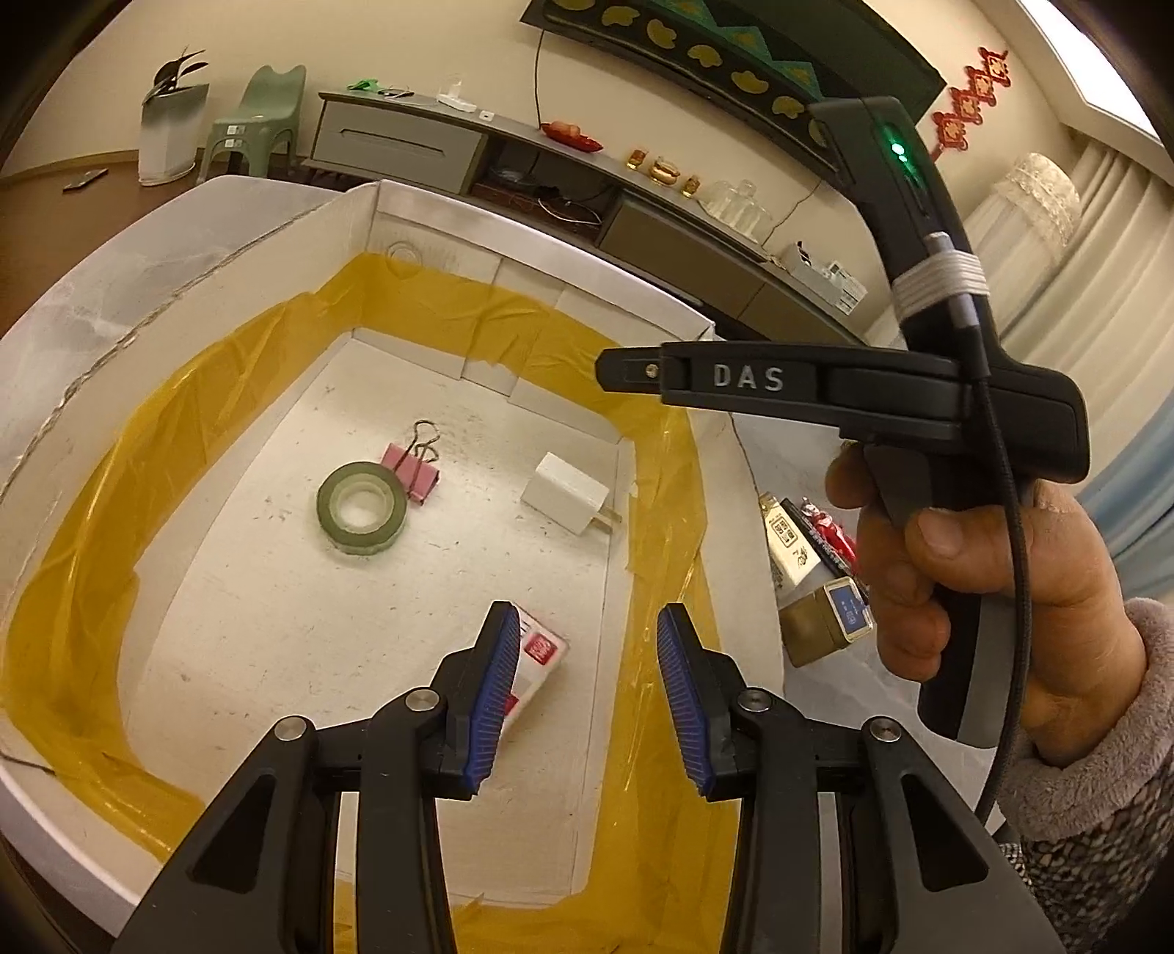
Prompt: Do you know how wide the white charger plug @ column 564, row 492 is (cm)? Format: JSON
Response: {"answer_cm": 4.2}

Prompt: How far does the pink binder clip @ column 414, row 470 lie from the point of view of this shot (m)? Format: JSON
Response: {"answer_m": 0.232}

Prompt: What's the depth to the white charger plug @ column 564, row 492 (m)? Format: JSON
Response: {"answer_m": 0.249}

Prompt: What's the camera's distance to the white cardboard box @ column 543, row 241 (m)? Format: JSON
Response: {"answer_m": 0.223}

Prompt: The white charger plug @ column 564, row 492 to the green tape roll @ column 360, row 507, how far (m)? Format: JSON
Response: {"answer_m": 0.110}

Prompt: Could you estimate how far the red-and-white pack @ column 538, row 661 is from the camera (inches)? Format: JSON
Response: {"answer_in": 7.8}

